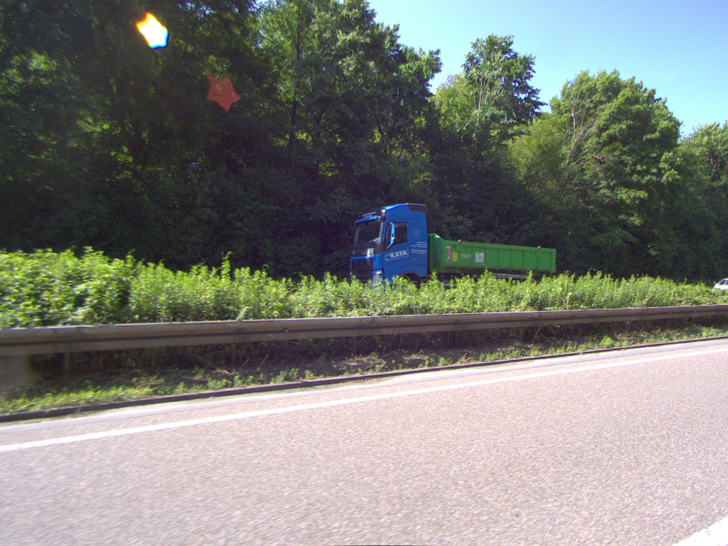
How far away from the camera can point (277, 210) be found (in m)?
24.8

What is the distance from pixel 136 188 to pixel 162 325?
19025 mm

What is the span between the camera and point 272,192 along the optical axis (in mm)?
25709

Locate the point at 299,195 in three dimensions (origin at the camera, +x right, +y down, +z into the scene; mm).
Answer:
(-3676, -4250, 25956)

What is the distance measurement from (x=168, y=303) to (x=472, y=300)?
6.13 metres

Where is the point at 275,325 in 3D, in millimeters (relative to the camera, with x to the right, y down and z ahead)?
(-1281, 737, 6617)

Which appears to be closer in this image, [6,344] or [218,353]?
[6,344]

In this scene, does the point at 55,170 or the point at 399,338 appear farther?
the point at 55,170

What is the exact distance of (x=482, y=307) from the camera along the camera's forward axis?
29.5 feet

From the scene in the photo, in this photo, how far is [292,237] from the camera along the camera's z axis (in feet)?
85.4

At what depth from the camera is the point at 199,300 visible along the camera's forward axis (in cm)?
681

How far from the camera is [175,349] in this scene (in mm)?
6391

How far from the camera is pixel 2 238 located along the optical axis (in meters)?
18.8

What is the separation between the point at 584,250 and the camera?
36308 mm

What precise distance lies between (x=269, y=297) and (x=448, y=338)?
3.54 meters

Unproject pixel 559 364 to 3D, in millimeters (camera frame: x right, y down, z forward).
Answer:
(3404, 1528, 7647)

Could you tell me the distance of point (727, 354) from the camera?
869 cm

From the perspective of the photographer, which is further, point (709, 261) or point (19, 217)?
point (709, 261)

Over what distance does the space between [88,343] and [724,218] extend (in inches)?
2452

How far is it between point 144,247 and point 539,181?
2631 centimetres

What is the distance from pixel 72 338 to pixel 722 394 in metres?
8.24

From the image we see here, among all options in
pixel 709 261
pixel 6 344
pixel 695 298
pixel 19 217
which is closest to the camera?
pixel 6 344

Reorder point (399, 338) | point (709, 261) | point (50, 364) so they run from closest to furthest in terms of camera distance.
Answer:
point (50, 364)
point (399, 338)
point (709, 261)
